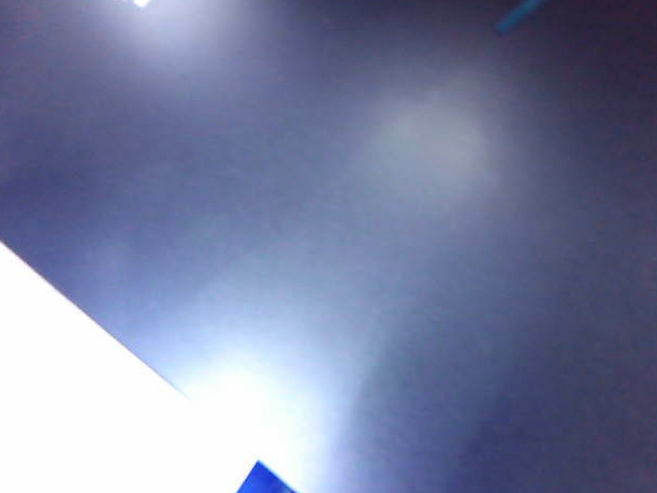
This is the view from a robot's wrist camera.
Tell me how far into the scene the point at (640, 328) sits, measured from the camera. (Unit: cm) It's about 8.8 cm away.
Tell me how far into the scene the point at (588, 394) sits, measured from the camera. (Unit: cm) It's about 8.7 cm away.
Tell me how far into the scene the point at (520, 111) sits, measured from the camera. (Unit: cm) It's about 10.8 cm away.
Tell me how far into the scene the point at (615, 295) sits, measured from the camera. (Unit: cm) It's about 9.0 cm away.
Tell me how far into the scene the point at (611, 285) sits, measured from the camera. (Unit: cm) It's about 9.1 cm away.
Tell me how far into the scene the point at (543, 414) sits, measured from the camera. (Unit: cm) It's about 8.8 cm away.
